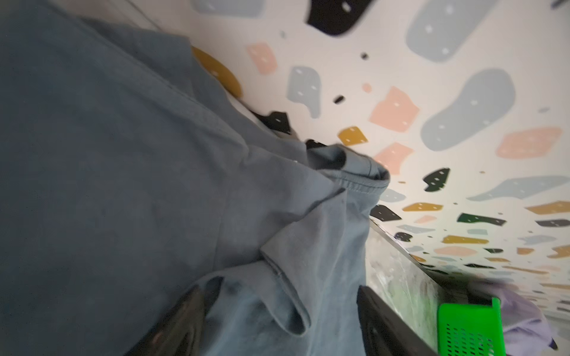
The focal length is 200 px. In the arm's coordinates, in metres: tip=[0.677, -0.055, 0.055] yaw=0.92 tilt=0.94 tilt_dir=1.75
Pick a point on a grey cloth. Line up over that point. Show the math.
Grey cloth: pixel (155, 198)
Where the gripper would land: (242, 287)
Gap right in the picture ≈ -0.047 m
Gap up in the picture ≈ 0.046 m
Picture right, in the arm's axes = (cos(yaw), sin(yaw)) = (cos(0.92), sin(0.92)) = (0.606, 0.796)
Picture up, in the arm's axes = (-sin(yaw), cos(yaw)) = (-0.796, 0.606)
Move = gap right × picture right + gap up × picture up = -0.047 × (0.606, 0.796) + 0.046 × (-0.796, 0.606) = (-0.065, -0.010) m
Target = tip + move = (0.677, -0.055) + (-0.065, -0.010) = (0.612, -0.065) m
Distance to move = √((-0.065)² + (-0.010)²) = 0.066 m
Lined up before the move (within 0.02 m)? 0.066 ≥ 0.02, so no
